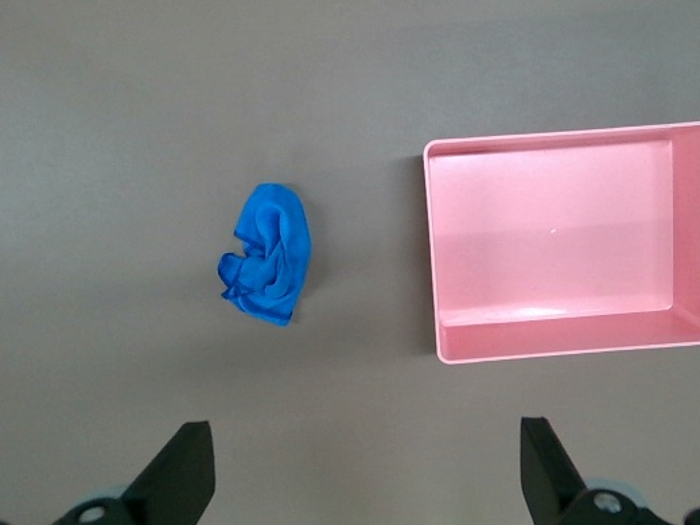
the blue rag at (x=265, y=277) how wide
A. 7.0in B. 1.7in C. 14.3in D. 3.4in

D

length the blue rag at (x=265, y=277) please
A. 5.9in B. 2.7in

A

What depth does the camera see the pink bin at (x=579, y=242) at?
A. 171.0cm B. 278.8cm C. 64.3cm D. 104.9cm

C

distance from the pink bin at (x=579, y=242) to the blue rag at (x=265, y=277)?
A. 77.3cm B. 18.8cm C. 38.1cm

C

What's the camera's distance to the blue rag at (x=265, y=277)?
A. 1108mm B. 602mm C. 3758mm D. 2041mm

B

